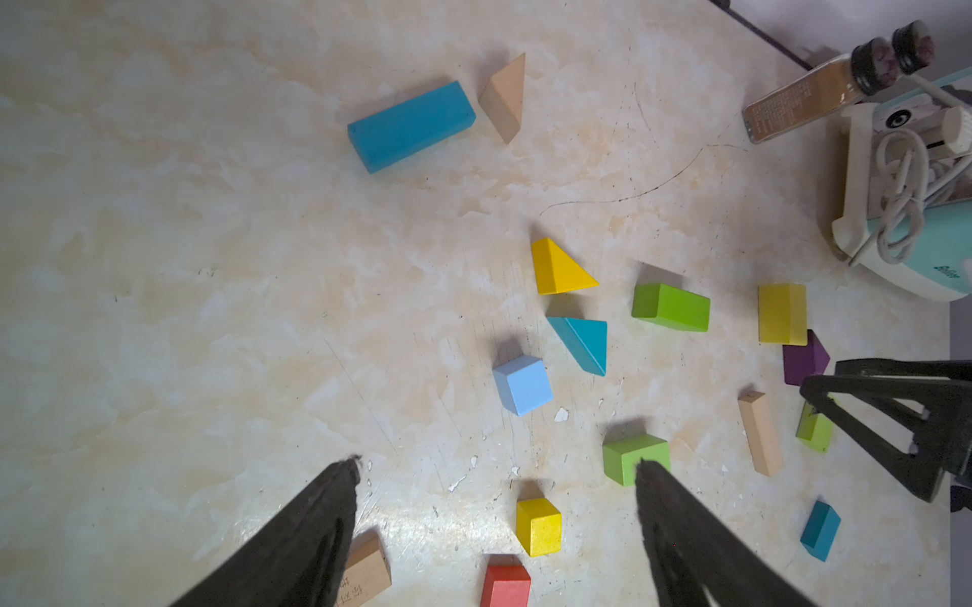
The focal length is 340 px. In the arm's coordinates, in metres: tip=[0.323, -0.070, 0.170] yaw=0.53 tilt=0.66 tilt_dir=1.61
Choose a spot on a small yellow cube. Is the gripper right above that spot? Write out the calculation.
Small yellow cube: at (538, 517)
Going straight down, the gripper lands at: (413, 390)
Offset right in the picture ≈ 0.087 m
Offset up in the picture ≈ -0.087 m
Picture right, in the arm's axes = (cos(yaw), sin(yaw)) = (cos(0.53), sin(0.53)) = (0.863, 0.506)
Picture up, in the arm's axes = (-sin(yaw), cos(yaw)) = (-0.506, 0.863)
Move = offset right * picture right + offset up * picture up = 0.087 * (0.863, 0.506) + (-0.087) * (-0.506, 0.863) = (0.119, -0.031) m
New position = tip + move = (0.323, -0.070) + (0.119, -0.031) = (0.442, -0.101) m
Distance to move = sqrt(0.119^2 + (-0.031)^2) = 0.123 m
Lined up (within 0.02 m)? 0.123 >= 0.02, so no
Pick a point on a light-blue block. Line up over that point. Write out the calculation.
Light-blue block: at (413, 125)
Going straight down, the gripper lands at: (413, 390)
Offset right in the picture ≈ -0.006 m
Offset up in the picture ≈ 0.177 m
Picture right, in the arm's axes = (cos(yaw), sin(yaw)) = (cos(0.53), sin(0.53)) = (0.863, 0.506)
Picture up, in the arm's axes = (-sin(yaw), cos(yaw)) = (-0.506, 0.863)
Move = offset right * picture right + offset up * picture up = -0.006 * (0.863, 0.506) + 0.177 * (-0.506, 0.863) = (-0.095, 0.150) m
New position = tip + move = (0.323, -0.070) + (-0.095, 0.150) = (0.228, 0.080) m
Distance to move = sqrt((-0.095)^2 + 0.150^2) = 0.178 m
Already lined up (within 0.02 m)? 0.178 >= 0.02, so no
